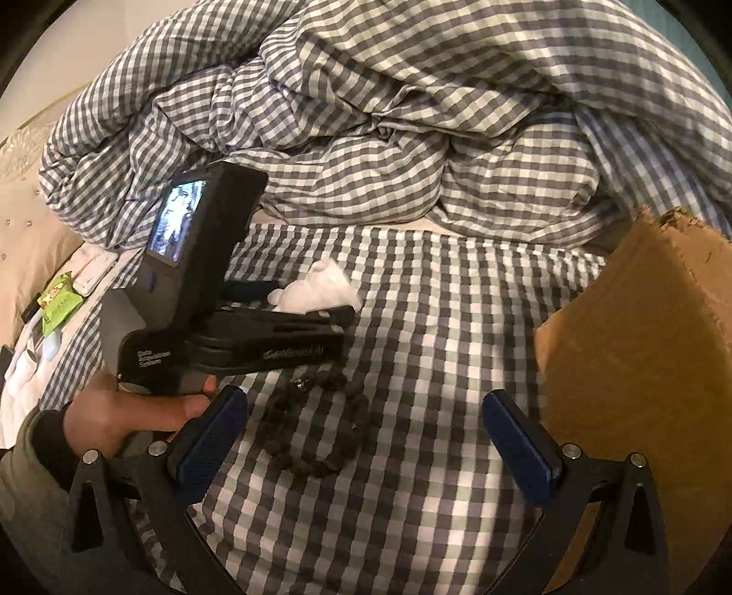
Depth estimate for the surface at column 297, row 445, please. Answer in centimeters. That's 17.1 centimeters.
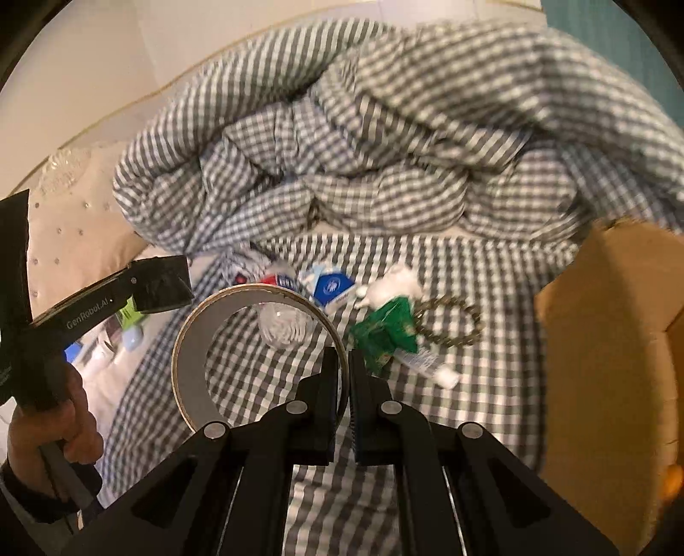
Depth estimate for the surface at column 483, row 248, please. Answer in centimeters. That's 33.7 centimeters.
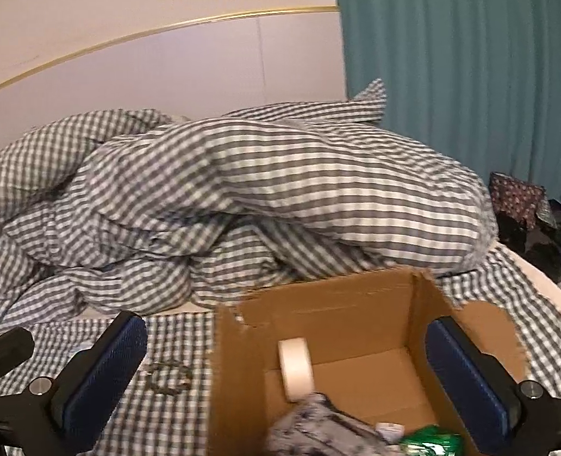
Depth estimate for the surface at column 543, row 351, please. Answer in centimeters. That's 35.9 centimeters.
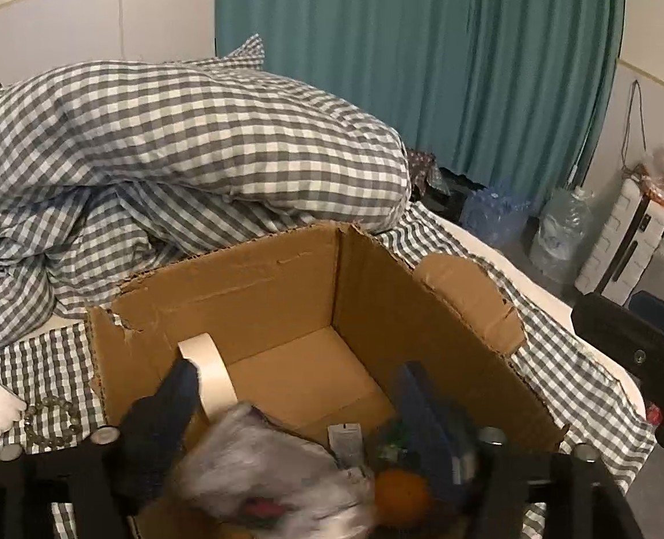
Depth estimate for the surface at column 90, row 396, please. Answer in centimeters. That's 32.0 centimeters.
